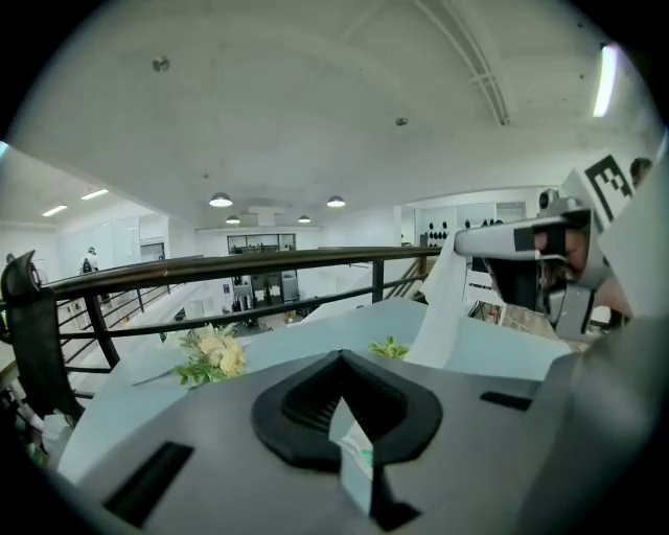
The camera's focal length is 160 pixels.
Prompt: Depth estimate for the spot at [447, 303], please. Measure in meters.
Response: about 0.16 m

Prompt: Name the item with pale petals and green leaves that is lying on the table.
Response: A bunch of flowers

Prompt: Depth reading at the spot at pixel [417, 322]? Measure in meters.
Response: about 0.53 m

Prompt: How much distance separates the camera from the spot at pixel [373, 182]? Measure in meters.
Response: about 4.06 m

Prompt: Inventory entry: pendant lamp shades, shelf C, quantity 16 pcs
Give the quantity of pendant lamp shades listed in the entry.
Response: 16 pcs

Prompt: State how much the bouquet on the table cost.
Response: The photo can't show what the bouquet cost.

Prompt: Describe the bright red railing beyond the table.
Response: The railing beyond the table is dark, not bright red.

